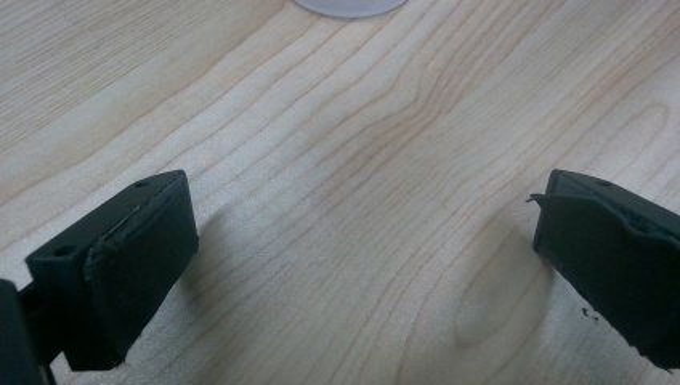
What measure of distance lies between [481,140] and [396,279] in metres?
0.05

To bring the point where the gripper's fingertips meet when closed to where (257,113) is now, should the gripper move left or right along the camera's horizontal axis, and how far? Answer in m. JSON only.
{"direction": "left", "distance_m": 0.037}

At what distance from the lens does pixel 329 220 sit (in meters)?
0.10

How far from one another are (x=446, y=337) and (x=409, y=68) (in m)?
0.09

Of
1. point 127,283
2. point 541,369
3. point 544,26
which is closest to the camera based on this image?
point 127,283

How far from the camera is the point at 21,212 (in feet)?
0.33

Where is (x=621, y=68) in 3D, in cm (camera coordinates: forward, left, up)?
(12.1, -9.9, 4.4)

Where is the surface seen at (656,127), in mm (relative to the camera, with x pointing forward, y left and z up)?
(112, -103, 21)

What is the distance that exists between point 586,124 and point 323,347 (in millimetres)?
107

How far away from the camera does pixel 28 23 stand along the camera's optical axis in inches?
4.99

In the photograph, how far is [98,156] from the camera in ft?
0.35

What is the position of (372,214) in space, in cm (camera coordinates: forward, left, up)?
(10.0, -0.9, -0.6)

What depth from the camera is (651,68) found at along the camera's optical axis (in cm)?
12.1

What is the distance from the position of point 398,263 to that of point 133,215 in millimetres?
64

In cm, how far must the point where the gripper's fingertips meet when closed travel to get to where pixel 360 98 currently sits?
3.3

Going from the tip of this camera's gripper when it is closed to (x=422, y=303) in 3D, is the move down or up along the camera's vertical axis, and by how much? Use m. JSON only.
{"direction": "down", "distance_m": 0.027}

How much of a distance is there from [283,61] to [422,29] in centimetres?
5.2

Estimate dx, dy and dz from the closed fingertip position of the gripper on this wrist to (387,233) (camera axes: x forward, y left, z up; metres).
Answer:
(-0.013, -0.003, -0.009)

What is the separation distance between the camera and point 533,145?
0.359 feet

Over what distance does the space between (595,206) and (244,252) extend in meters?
0.08

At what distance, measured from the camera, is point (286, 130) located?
110 millimetres

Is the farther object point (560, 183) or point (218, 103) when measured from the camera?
point (218, 103)

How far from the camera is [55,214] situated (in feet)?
0.33

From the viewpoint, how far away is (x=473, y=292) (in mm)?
92

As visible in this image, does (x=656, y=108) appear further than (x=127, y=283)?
Yes

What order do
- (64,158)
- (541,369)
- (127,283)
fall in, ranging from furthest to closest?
(64,158) → (541,369) → (127,283)

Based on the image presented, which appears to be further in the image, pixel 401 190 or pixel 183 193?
pixel 401 190
